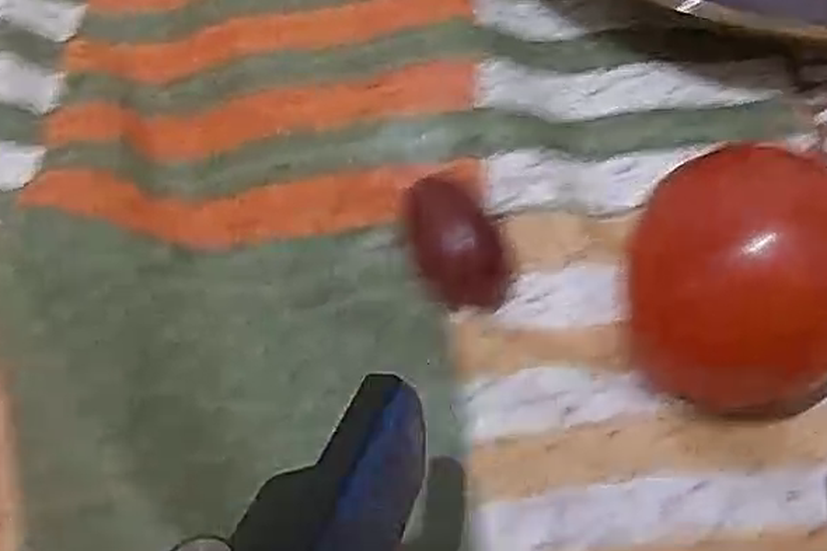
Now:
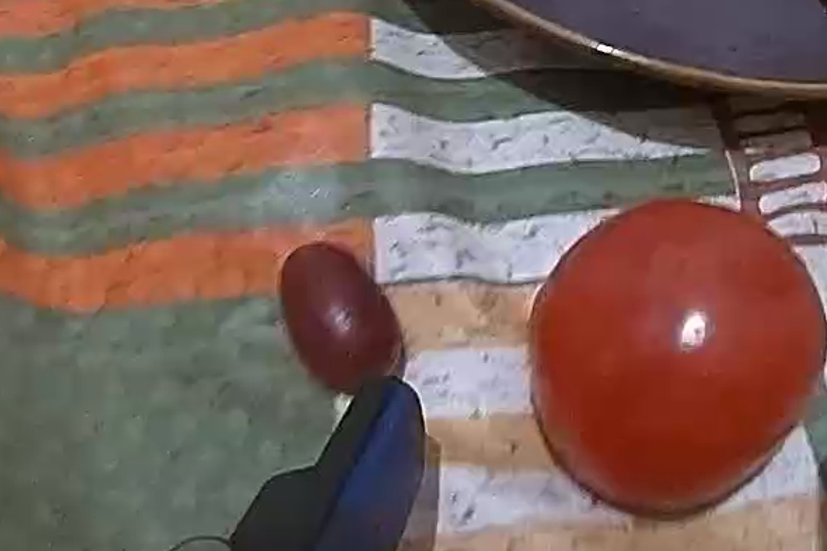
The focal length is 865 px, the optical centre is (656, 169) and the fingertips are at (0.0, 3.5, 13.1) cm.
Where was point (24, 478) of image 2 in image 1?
[157, 393]
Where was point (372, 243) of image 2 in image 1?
[482, 178]
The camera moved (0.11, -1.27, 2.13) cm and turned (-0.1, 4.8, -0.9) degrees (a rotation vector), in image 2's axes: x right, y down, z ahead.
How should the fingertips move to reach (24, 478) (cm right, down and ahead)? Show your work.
In image 1: (157, 393)
Lens distortion: too large to triangulate
Depth ≈ 11.2 cm
Right of the camera ≈ -10.9 cm
Down from the camera ≈ 5.3 cm
From the fingertips = (right, down, depth) − fingertips = (-10.9, 5.3, 11.2) − (0.0, 3.5, 13.1) = (-10.9, 1.8, -1.9) cm
Would closing now pinch that exact spot? no
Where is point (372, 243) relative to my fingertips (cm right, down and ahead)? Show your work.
In image 1: (482, 178)
Lens distortion: small
Without the rotation = (482, 178) rotated by (0.1, -4.8, 0.9) degrees = (405, 173)
Shift in y = 173 − 243 = -70 px
Pixels from centre = 173 − 169 = 4 px
Depth = (focal length × move down − pixels from centre × move ahead) / shift = (865 × (-1.27) − 4 × 2.13) / (-70) = (-1098.55 − 8.52) / (-70) = -1107.07 / (-70) = 15.8 cm
Right of the camera ≈ -5.5 cm
Down from the camera ≈ 1.4 cm
From the fingertips = (right, down, depth) − fingertips = (-5.5, 1.4, 15.8) − (0.0, 3.5, 13.1) = (-5.5, -2.1, 2.7) cm
Would closing now pinch that exact spot? no
